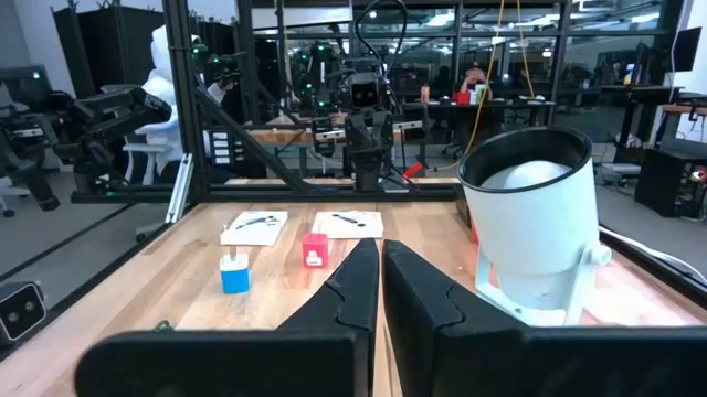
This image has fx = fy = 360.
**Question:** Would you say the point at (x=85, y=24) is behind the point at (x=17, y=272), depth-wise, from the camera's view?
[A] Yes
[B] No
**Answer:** [A] Yes

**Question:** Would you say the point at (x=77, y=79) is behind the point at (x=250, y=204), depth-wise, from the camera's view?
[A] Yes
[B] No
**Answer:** [A] Yes

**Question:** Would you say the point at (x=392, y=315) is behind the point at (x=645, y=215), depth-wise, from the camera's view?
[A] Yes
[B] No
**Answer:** [B] No

